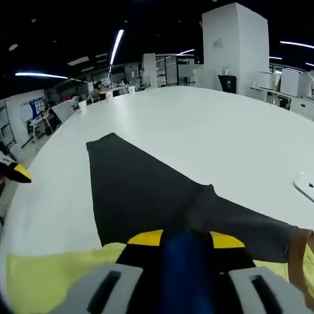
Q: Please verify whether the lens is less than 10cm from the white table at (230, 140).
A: No
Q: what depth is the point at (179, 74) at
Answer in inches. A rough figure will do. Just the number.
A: 199
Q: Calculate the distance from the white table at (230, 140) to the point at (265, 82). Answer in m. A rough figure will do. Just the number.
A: 2.18
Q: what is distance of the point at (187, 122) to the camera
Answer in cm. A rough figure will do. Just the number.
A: 40
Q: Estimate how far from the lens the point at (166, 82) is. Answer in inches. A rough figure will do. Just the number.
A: 208
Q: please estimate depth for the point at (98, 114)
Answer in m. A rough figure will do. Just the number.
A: 0.70
